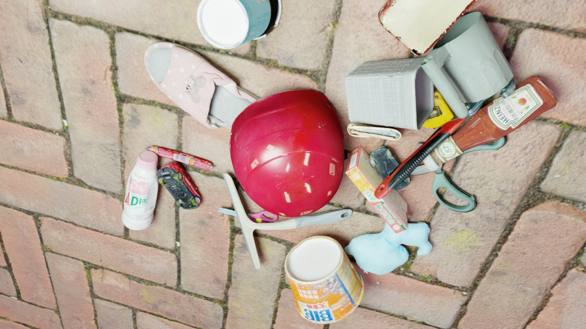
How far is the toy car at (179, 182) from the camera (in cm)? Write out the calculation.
Opposite edges: (163, 165), (197, 207)
True span parallel to the image plane ≈ 11.6 cm
Span in the image = √((197 − 163)² + (207 − 165)²) = 54 px
Focal length ≈ 420 px
Distance from the camera = focal length × true span ÷ span in the image = 420 × 11.6 ÷ 54 = 90.2 cm
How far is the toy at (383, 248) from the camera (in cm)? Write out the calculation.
Opposite edges: (356, 262), (429, 228)
True span parallel to the image plane ≈ 16.3 cm
Span in the image = √((429 − 356)² + (262 − 228)²) = 81 px
Distance from the camera = focal length × true span ÷ span in the image = 420 × 16.3 ÷ 81 = 84.5 cm
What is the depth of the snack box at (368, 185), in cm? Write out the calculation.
Opposite edges: (350, 155), (407, 227)
True span parallel to the image plane ≈ 16.8 cm
Span in the image = √((407 − 350)² + (227 − 155)²) = 92 px
Distance from the camera = focal length × true span ÷ span in the image = 420 × 16.8 ÷ 92 = 76.7 cm
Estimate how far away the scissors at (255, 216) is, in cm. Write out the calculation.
Opposite edges: (219, 212), (278, 216)
True span parallel to the image plane ≈ 12.9 cm
Span in the image = √((278 − 219)² + (216 − 212)²) = 59 px
Distance from the camera = focal length × true span ÷ span in the image = 420 × 12.9 ÷ 59 = 91.8 cm
